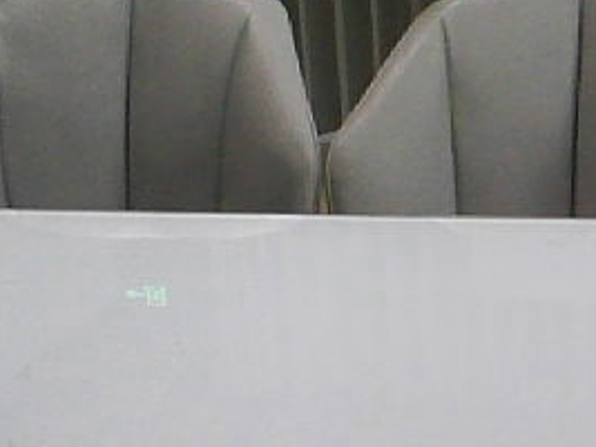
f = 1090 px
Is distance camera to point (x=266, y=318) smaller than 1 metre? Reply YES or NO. YES
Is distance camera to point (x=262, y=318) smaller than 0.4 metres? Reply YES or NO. NO
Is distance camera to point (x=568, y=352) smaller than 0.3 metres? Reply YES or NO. NO
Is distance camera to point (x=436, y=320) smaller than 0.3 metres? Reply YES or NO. NO
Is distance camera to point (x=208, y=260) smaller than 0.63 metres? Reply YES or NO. NO
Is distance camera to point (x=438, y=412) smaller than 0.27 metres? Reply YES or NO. NO
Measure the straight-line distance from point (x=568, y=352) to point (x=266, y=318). ~0.20 metres
